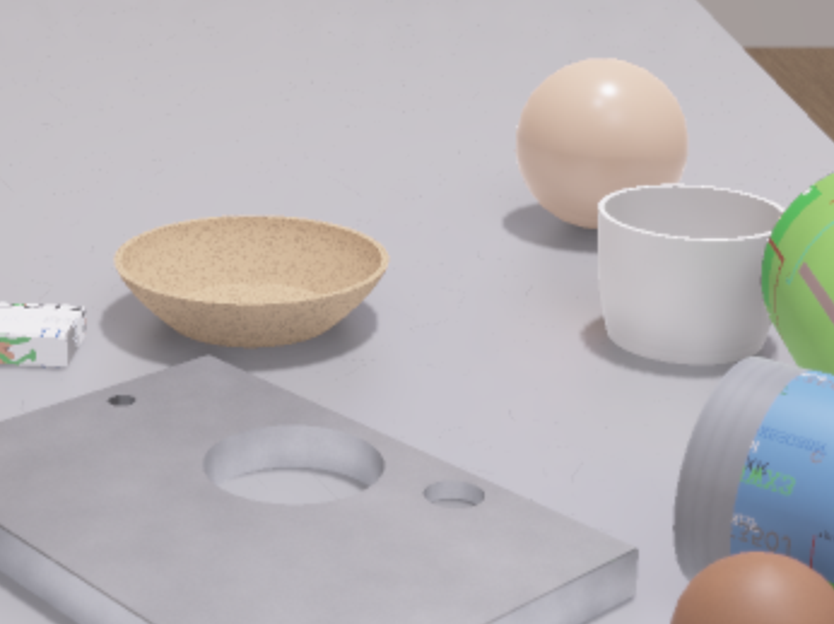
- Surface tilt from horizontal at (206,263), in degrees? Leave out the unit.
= 47
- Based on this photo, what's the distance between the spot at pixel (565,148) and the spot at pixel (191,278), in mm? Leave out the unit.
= 159
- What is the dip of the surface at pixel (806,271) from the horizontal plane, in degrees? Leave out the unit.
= 67
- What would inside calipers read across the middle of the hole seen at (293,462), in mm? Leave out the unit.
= 50
